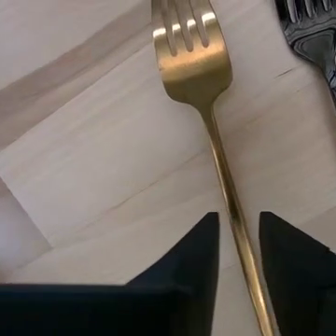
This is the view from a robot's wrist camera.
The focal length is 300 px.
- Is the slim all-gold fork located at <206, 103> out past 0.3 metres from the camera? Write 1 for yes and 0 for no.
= 0
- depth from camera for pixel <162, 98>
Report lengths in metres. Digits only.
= 0.121
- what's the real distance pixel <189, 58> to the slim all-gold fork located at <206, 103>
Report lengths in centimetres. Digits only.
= 1.7
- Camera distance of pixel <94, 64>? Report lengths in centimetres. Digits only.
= 12.4
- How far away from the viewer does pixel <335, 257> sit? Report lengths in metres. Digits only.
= 0.065
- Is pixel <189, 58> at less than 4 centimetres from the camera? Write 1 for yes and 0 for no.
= 0
